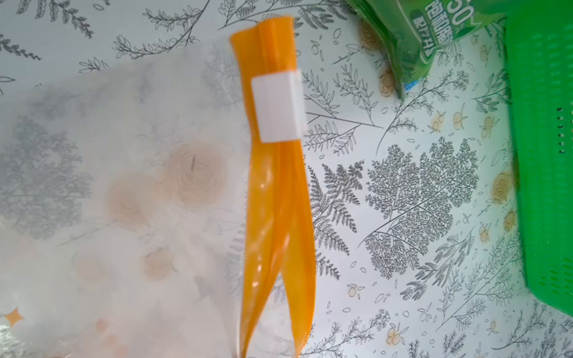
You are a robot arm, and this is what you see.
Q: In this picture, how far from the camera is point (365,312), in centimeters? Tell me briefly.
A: Point (365,312) is at a depth of 28.1 cm.
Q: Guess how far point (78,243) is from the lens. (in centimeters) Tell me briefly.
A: From the lens, point (78,243) is about 16.3 cm away.
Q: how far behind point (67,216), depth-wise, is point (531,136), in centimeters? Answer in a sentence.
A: The distance from the camera to point (531,136) exceeds that to point (67,216) by 19.7 cm.
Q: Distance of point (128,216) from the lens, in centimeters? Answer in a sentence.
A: The distance from the camera to point (128,216) comes out to 17.7 cm.
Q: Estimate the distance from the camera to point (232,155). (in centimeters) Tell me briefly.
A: The camera is separated from point (232,155) by 21.1 cm.
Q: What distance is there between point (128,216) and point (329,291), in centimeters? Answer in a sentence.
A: The actual distance between point (128,216) and point (329,291) is close to 16.3 cm.
